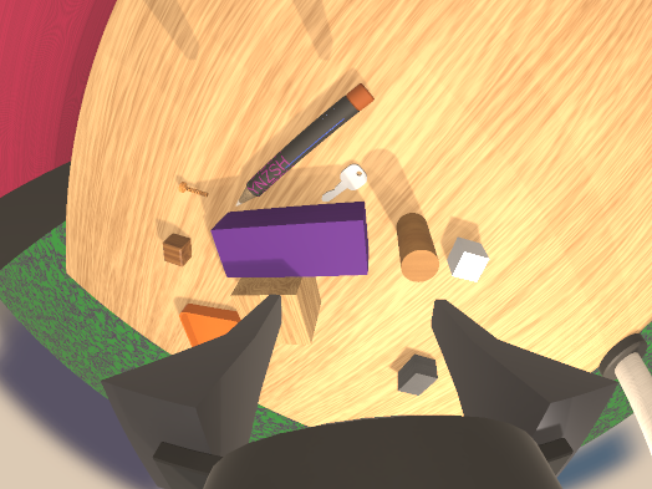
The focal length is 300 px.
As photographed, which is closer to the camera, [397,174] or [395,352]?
[397,174]

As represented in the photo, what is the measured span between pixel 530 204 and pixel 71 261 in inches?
22.47

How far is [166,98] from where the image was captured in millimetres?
212

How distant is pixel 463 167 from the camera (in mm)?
209

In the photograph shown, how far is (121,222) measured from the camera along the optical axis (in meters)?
0.29

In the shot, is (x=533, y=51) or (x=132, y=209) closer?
(x=533, y=51)

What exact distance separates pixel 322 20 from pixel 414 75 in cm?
7.5

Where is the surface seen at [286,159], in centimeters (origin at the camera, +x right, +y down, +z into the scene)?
(-2.8, -6.1, 21.2)

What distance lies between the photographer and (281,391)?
1.301ft

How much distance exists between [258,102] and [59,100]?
1.659 ft

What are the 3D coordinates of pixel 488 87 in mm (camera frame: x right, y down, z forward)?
(116, -112, 175)

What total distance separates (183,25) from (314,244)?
20.7 centimetres

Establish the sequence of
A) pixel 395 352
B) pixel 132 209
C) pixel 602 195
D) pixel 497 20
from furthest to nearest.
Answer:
pixel 395 352
pixel 132 209
pixel 602 195
pixel 497 20

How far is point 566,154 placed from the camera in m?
0.18

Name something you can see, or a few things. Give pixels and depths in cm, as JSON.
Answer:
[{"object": "cube", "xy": [467, 259], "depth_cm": 22.1}, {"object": "marker", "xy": [307, 141], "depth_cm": 20.3}, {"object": "cylinder", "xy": [416, 248], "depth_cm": 18.9}, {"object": "bolt", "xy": [190, 189], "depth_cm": 24.6}, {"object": "block", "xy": [294, 242], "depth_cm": 22.4}, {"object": "key", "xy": [347, 182], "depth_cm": 22.7}]

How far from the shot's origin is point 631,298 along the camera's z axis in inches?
9.36

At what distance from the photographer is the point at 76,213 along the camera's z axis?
0.962ft

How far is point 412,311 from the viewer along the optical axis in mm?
286
